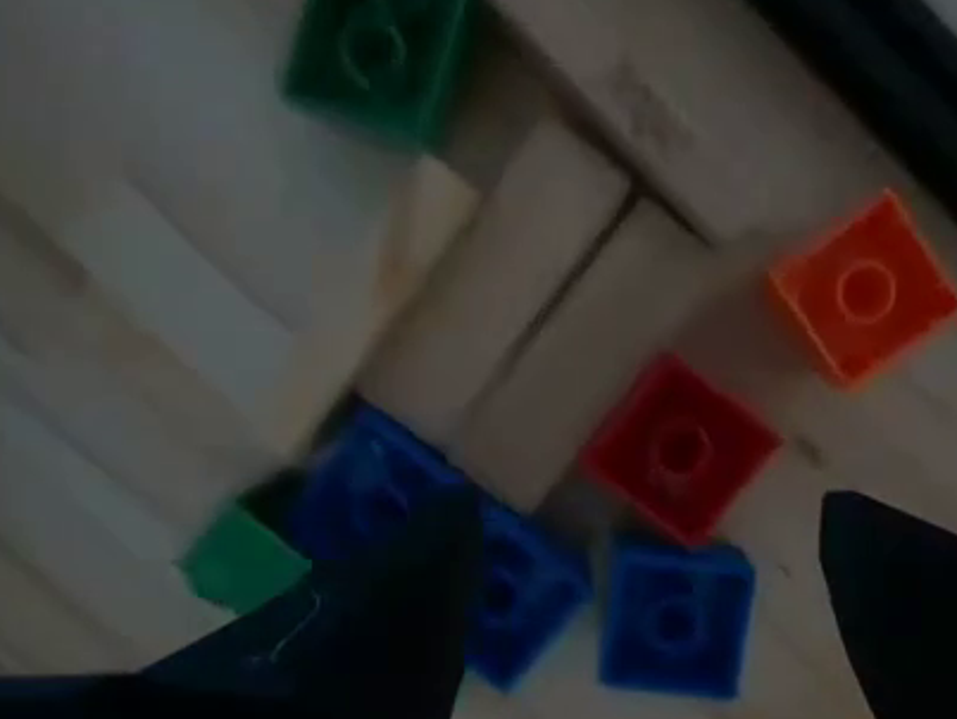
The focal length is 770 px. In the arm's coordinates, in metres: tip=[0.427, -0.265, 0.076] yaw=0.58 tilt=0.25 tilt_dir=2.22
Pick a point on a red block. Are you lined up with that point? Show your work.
Red block: pixel (679, 446)
Going straight down, the gripper lands at: (638, 434)
Offset right in the image ≈ 0.009 m
Offset up in the image ≈ -0.002 m
Image right, in the arm's axes = (cos(yaw), sin(yaw)) = (cos(0.58), sin(0.58)) = (0.836, 0.548)
Image up, in the arm's axes = (-sin(yaw), cos(yaw)) = (-0.548, 0.836)
Move = offset right × image right + offset up × image up = 0.009 × (0.836, 0.548) + (-0.002) × (-0.548, 0.836) = (0.009, 0.003) m
Goal = tip + move = (0.427, -0.265) + (0.009, 0.003) = (0.436, -0.262) m
Length of the move = √(0.009² + 0.003²) = 0.009 m
Lined up (within 0.02 m)? 0.009 < 0.02, so yes
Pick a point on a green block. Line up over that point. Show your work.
Green block: pixel (384, 36)
Going straight down, the gripper lands at: (638, 434)
Offset right in the image ≈ -0.054 m
Offset up in the image ≈ 0.084 m
Image right, in the arm's axes = (cos(yaw), sin(yaw)) = (cos(0.58), sin(0.58)) = (0.836, 0.548)
Image up, in the arm's axes = (-sin(yaw), cos(yaw)) = (-0.548, 0.836)
Move = offset right × image right + offset up × image up = -0.054 × (0.836, 0.548) + 0.084 × (-0.548, 0.836) = (-0.091, 0.041) m
Goal = tip + move = (0.427, -0.265) + (-0.091, 0.041) = (0.336, -0.224) m
Length of the move = √((-0.091)² + 0.041²) = 0.100 m
Lined up already (within 0.02 m)? 0.100 ≥ 0.02, so no
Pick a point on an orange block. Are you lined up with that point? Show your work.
Orange block: pixel (858, 289)
Going straight down, the gripper lands at: (638, 434)
Offset right in the image ≈ 0.047 m
Offset up in the image ≈ 0.032 m
Image right, in the arm's axes = (cos(yaw), sin(yaw)) = (cos(0.58), sin(0.58)) = (0.836, 0.548)
Image up, in the arm's axes = (-sin(yaw), cos(yaw)) = (-0.548, 0.836)
Move = offset right × image right + offset up × image up = 0.047 × (0.836, 0.548) + 0.032 × (-0.548, 0.836) = (0.022, 0.053) m
Goal = tip + move = (0.427, -0.265) + (0.022, 0.053) = (0.449, -0.212) m
Length of the move = √(0.022² + 0.053²) = 0.057 m
Lined up (within 0.02 m)? 0.057 ≥ 0.02, so no
